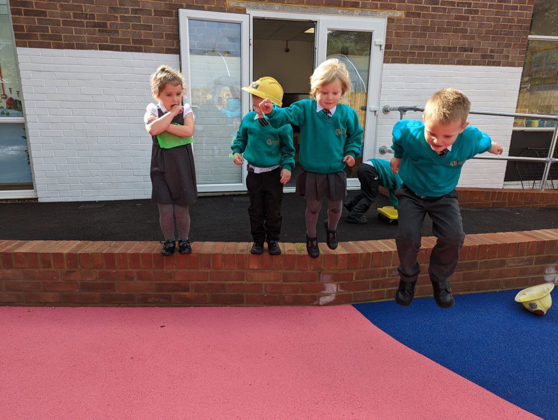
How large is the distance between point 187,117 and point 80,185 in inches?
120

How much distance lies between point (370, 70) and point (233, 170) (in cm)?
241

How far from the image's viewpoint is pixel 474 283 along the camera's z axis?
10.3 feet

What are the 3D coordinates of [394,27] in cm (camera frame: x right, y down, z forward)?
(161, -254, 522)

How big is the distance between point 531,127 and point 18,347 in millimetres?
7357

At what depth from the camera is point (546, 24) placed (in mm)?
6055

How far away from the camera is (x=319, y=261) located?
9.25ft

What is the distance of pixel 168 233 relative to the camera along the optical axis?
2691mm

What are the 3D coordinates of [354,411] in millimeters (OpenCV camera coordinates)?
(379, 1014, 1884)

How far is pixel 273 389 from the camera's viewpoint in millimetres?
2027

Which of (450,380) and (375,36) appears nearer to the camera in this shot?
(450,380)

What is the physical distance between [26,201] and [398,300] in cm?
476

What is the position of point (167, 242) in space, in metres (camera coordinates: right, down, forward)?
(-0.81, 0.23, 2.72)

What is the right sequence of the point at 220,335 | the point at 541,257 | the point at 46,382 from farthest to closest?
the point at 541,257 → the point at 220,335 → the point at 46,382

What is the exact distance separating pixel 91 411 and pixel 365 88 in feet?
16.7

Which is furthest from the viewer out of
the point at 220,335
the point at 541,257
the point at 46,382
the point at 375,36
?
the point at 375,36

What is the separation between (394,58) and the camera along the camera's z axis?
5.31 metres

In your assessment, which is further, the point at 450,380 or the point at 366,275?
the point at 366,275

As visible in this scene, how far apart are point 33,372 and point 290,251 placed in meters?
1.75

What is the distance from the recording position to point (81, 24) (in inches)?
175

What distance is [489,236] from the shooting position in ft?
10.8

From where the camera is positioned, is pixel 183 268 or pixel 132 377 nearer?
pixel 132 377

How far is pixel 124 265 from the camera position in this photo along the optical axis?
8.99 ft
